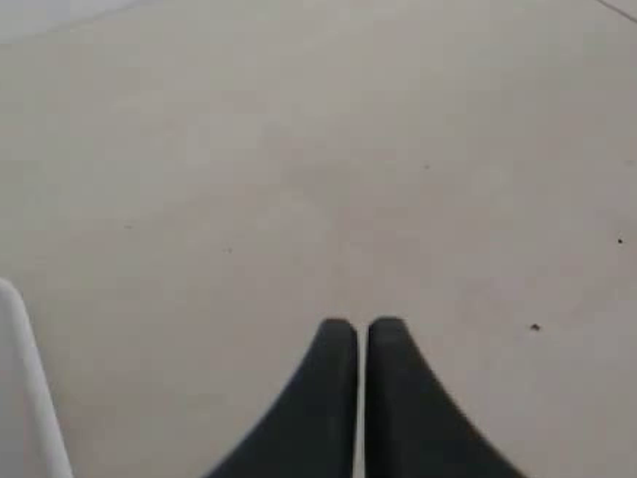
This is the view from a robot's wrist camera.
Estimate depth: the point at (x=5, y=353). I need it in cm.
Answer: 34.6cm.
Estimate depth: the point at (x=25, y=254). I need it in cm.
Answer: 39.8cm.
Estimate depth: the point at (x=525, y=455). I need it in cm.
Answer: 27.1cm.
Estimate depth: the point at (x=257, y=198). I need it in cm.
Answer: 40.0cm.
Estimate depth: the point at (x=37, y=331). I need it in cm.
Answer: 35.7cm.
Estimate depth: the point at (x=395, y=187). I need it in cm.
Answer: 38.8cm.
